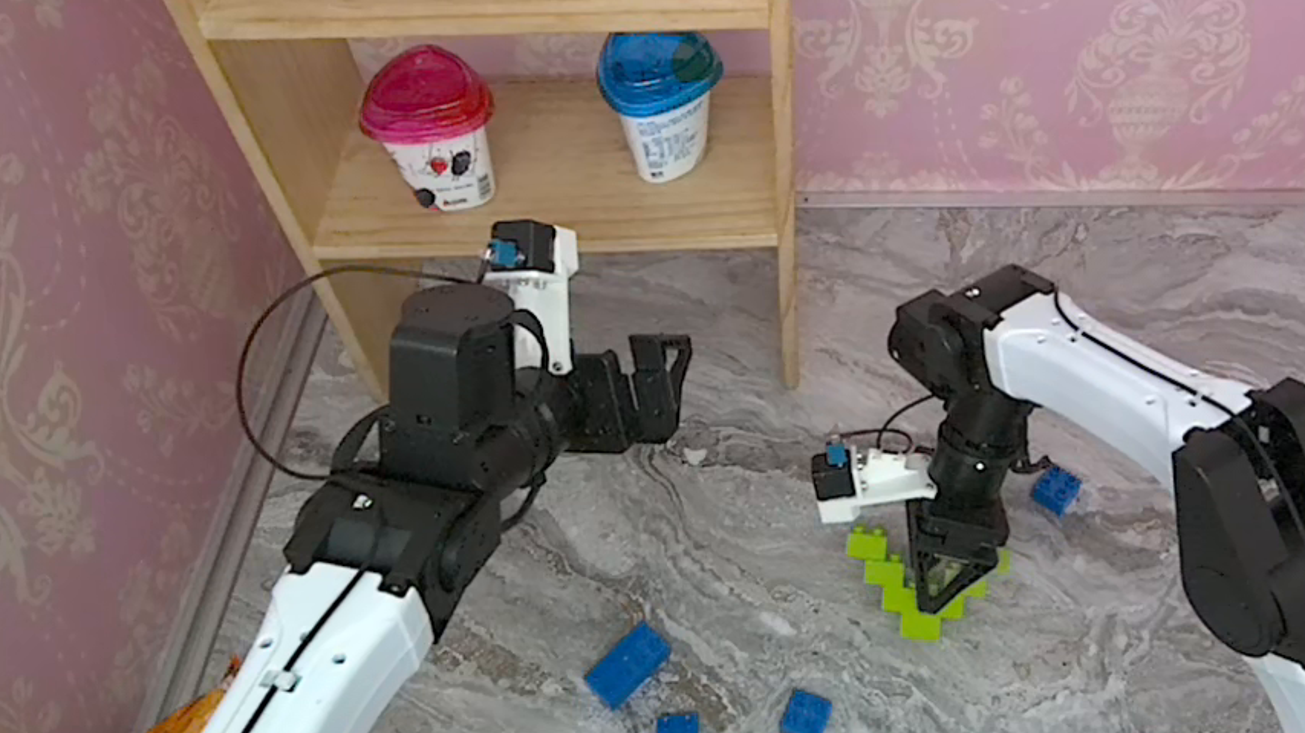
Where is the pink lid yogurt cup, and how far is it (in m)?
(430, 104), 0.847 m
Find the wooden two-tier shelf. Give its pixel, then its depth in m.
(282, 13), 0.740 m
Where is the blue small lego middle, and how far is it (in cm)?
(807, 716), 86.3 cm
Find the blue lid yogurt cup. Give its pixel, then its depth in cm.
(664, 81), 87.8 cm
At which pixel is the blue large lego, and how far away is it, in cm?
(640, 651), 90.0 cm
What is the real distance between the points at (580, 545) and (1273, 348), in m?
0.68
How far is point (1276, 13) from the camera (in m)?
1.07
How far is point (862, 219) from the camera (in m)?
1.22
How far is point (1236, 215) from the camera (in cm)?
122.0
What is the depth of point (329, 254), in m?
0.91
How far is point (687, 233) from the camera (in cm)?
92.0
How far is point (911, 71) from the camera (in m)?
1.13
